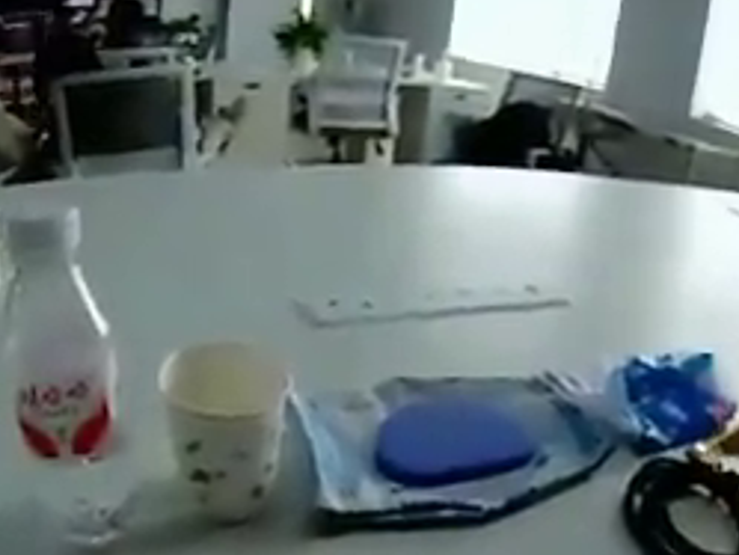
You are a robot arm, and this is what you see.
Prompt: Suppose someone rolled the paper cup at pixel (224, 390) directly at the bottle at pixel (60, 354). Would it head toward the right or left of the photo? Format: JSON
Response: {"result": "left"}

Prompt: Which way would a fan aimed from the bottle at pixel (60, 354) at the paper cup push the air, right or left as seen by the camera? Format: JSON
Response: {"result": "right"}

